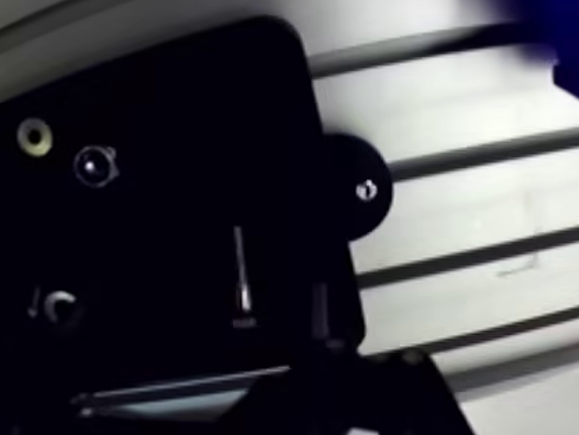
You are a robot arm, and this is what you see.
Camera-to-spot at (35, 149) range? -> ~20.6 cm
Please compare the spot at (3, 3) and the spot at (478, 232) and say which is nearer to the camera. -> The spot at (3, 3)
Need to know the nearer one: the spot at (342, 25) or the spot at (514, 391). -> The spot at (342, 25)
